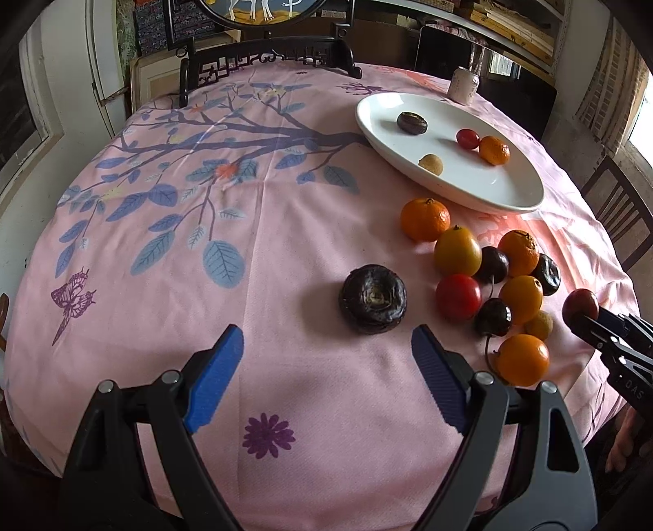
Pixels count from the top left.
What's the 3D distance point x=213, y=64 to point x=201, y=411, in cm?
around 56.7 cm
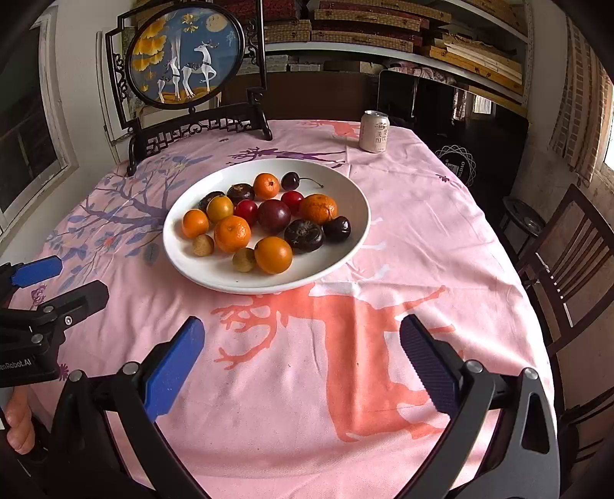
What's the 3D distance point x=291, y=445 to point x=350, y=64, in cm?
around 143.8 cm
